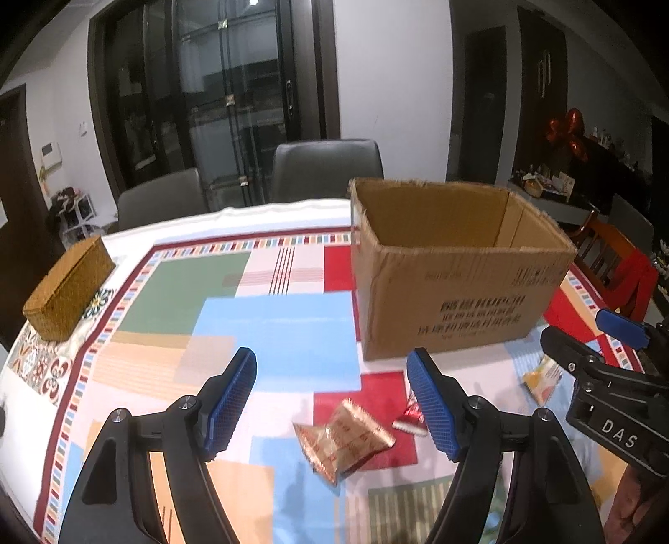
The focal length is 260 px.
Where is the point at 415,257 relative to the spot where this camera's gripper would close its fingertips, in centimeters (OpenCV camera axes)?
(6.0, -5.4, 4.6)

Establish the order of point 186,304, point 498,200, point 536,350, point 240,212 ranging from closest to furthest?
point 536,350, point 498,200, point 186,304, point 240,212

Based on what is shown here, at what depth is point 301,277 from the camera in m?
0.40

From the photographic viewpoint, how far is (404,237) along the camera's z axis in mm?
330

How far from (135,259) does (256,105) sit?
108.9cm

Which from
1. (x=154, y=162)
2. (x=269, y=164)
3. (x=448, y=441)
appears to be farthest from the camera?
(x=154, y=162)

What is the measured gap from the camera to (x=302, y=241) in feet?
1.57

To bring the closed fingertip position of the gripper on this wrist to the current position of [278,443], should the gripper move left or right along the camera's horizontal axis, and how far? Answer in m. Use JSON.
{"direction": "left", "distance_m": 0.050}

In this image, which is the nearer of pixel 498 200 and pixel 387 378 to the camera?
pixel 387 378

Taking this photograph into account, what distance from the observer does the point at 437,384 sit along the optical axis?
8.6 centimetres

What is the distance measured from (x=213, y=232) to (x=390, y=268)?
0.49m

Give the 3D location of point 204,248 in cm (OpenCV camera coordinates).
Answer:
(-26.6, -7.6, 48.9)

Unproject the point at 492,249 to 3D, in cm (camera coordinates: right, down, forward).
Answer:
(12.7, -2.8, 17.3)

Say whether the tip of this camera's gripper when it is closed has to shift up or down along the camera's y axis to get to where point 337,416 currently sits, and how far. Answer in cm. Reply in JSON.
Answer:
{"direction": "down", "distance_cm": 8.0}

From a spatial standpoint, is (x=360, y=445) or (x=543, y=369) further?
(x=543, y=369)

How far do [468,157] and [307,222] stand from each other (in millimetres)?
3226

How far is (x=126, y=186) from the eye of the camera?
1300mm

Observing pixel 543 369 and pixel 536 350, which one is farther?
pixel 536 350

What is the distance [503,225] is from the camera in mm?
307

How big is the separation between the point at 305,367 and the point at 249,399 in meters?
0.07

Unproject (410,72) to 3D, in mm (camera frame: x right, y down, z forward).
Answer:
(383, -1031, 889)

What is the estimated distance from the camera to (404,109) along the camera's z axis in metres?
1.03

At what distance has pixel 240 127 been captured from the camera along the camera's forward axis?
3.859 ft

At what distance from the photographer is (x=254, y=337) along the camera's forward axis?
30.9cm

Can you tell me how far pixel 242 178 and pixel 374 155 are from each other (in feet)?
3.02

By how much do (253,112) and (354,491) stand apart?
1.53 m

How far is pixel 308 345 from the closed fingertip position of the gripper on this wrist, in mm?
171
